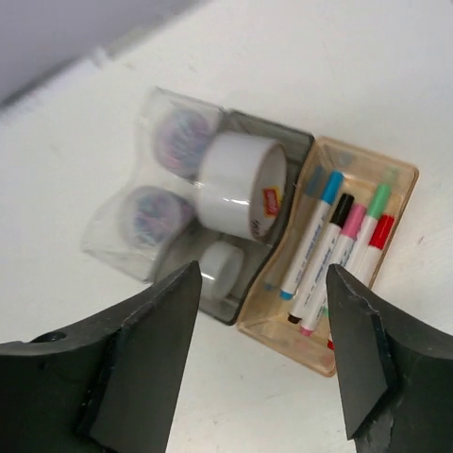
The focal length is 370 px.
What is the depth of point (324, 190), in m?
0.334
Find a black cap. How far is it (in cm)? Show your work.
Location: (340, 214)
Edge pixels: (336, 224), (348, 194)
Size in the image = sqrt((348 - 336)^2 + (224 - 194)^2) = 32 px
True size: about 2.8 cm
Depth = focal length * true size / size in the image = 370 * 2.8 / 32 = 32.4 cm
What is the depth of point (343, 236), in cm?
32.2
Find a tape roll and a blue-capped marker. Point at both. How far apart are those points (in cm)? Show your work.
Tape roll: pixel (220, 263), depth: about 30.8 cm
Blue-capped marker: pixel (310, 236), depth: about 32.7 cm
Difference in the image plane: about 8.0 cm
Depth difference = 32.7 - 30.8 = 1.9 cm
Distance = sqrt(difference in the image plane^2 + depth difference^2) = sqrt(8.0^2 + 1.9^2) = 8.2 cm
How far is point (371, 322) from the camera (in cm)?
8.8
